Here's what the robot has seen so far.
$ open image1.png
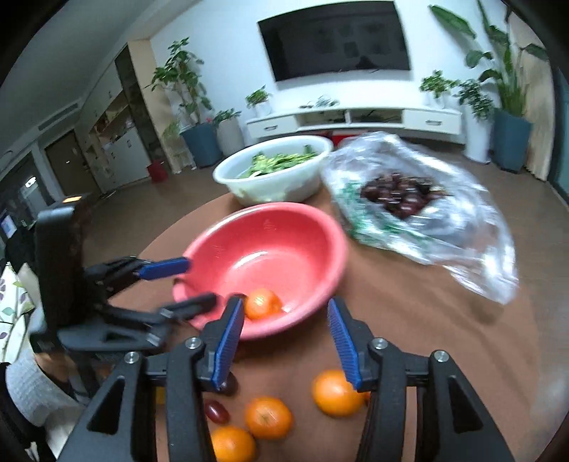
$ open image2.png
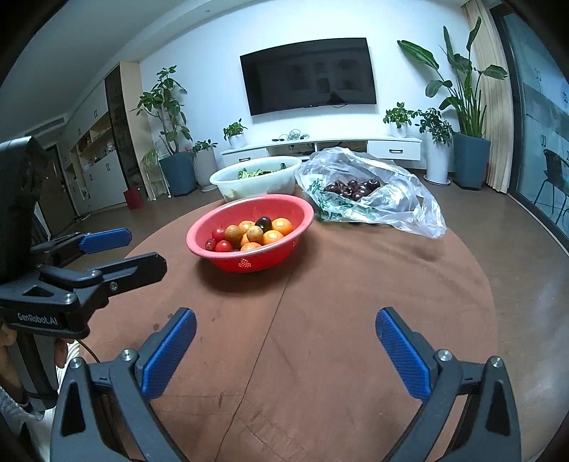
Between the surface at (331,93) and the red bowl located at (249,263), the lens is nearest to the red bowl located at (249,263).
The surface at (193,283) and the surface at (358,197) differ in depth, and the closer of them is the surface at (193,283).
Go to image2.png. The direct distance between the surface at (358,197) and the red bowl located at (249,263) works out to 0.236m.
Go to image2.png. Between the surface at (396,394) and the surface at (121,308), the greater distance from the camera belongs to the surface at (121,308).
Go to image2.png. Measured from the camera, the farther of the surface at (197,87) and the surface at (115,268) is the surface at (197,87).
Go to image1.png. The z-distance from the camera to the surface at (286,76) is 1.695m.
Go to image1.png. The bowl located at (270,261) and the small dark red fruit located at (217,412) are 0.202m apart.
